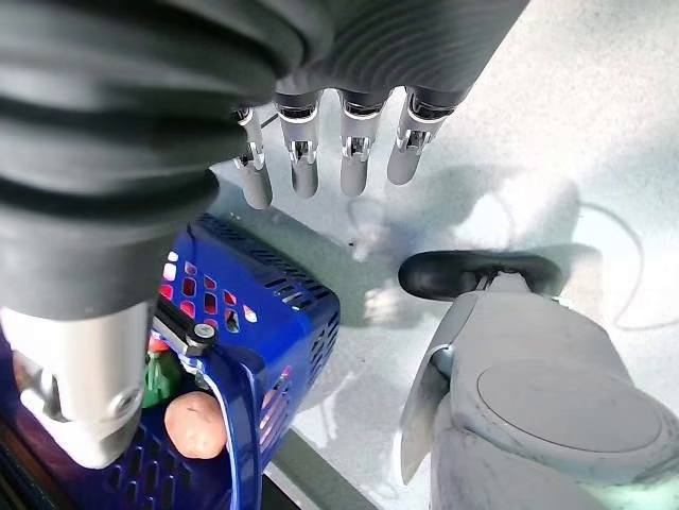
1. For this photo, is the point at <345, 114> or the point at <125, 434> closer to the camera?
point at <125, 434>
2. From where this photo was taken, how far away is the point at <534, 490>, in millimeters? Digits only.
94
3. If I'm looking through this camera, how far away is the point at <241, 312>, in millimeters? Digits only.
318
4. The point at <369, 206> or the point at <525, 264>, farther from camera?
point at <369, 206>
